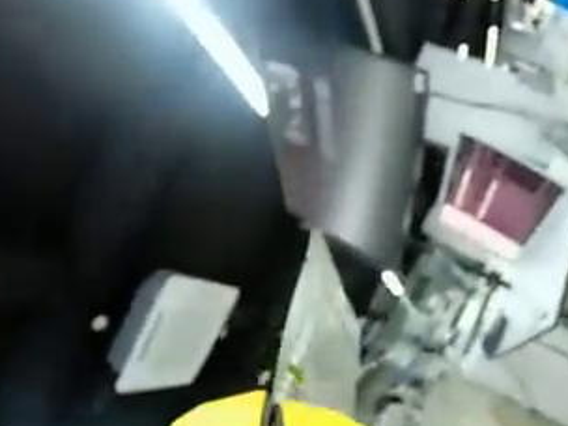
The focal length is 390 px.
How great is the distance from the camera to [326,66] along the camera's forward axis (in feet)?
2.068

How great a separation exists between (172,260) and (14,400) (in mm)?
1559

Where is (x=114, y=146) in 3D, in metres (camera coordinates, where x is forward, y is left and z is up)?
(2.056, 0.944, 0.374)

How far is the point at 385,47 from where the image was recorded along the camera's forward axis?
3.766m

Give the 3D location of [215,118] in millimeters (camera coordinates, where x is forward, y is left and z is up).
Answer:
(2503, 441, 615)

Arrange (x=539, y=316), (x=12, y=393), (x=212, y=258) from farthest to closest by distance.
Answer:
1. (x=212, y=258)
2. (x=12, y=393)
3. (x=539, y=316)

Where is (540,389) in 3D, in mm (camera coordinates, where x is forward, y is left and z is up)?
(1360, -1145, -777)

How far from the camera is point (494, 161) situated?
61.6cm

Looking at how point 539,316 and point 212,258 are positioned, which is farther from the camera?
point 212,258

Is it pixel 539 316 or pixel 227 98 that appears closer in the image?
pixel 539 316

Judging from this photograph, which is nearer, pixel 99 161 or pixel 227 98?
pixel 99 161

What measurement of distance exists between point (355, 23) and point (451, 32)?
2133 millimetres

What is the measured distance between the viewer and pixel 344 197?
36.20 inches

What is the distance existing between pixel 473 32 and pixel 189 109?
170.45 inches

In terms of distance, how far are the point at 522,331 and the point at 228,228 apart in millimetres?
2554

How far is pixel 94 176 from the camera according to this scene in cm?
202.7

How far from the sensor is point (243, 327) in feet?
12.019

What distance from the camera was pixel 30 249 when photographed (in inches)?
73.34

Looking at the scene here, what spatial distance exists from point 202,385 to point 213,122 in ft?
8.350

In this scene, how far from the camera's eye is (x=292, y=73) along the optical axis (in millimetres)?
699

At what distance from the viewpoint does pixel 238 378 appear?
397.4 centimetres

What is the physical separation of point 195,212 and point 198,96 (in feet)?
2.600

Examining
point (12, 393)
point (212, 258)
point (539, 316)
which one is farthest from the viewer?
point (212, 258)
